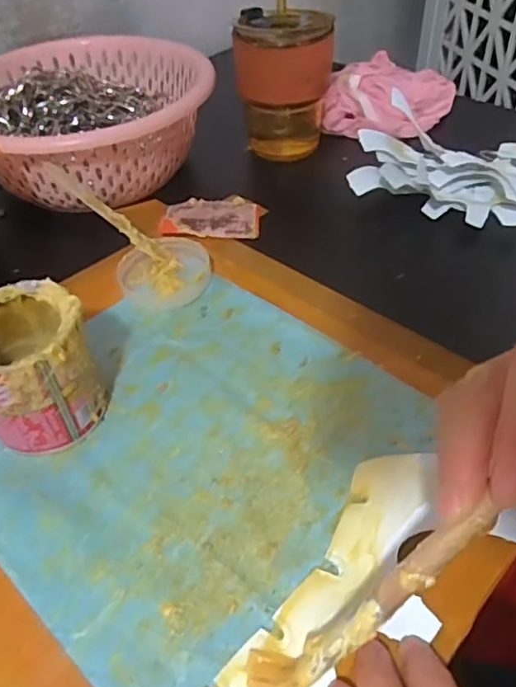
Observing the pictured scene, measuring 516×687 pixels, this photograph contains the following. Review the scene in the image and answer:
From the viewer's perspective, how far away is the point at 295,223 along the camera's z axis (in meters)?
0.506

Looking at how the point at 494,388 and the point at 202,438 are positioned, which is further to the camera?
the point at 202,438

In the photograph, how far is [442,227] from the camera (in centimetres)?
45.8

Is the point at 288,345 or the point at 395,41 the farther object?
the point at 395,41

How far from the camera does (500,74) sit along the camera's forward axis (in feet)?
2.483

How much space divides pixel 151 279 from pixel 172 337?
6.1 cm

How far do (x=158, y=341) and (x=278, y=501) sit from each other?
13.8cm

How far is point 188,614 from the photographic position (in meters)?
0.255

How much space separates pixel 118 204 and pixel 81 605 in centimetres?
32.1

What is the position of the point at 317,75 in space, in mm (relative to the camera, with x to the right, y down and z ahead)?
(50, -226, 483)

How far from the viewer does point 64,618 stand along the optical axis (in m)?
0.255

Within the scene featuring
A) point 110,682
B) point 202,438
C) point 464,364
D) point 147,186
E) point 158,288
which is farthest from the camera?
point 147,186

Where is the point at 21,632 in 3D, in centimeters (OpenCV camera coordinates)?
(-10.4, 12.7, 25.2)

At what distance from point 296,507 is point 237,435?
5.4 cm

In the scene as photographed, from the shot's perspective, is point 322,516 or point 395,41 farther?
point 395,41

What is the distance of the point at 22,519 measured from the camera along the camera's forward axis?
0.288 m

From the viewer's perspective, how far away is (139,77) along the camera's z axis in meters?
0.562

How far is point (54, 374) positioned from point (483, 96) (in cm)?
75.1

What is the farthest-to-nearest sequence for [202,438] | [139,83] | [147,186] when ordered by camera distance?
[139,83] > [147,186] > [202,438]

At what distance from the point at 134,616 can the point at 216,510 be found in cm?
6.2

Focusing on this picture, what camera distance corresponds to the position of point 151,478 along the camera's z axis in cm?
30.4

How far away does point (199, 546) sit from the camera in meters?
0.277

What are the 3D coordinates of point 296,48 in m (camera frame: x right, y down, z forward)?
(0.030, -0.233, 0.452)
